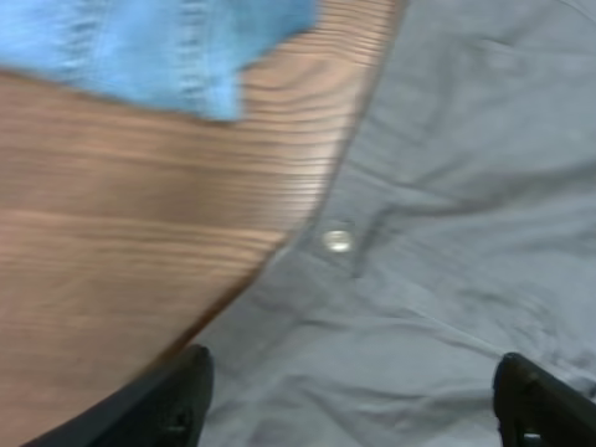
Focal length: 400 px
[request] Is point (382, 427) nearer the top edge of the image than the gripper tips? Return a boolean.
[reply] False.
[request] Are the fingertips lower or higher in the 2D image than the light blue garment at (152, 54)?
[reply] The fingertips are lower in the 2D image.
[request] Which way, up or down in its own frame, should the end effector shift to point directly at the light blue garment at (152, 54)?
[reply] Go up.
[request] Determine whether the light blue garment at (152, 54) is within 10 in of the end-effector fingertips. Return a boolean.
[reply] true
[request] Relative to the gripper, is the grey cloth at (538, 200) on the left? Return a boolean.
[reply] false
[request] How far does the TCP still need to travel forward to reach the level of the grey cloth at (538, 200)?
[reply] 21.8 cm or so.
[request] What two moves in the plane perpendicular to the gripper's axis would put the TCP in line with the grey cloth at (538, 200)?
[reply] Shift 14.1 cm right and 4.8 cm down.
